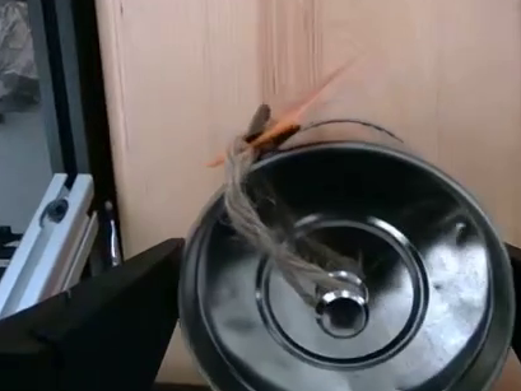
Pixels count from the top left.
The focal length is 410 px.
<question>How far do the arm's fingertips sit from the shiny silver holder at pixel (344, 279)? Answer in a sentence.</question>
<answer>Measured at the fingertips, my distance to the shiny silver holder at pixel (344, 279) is 0.027 metres.</answer>
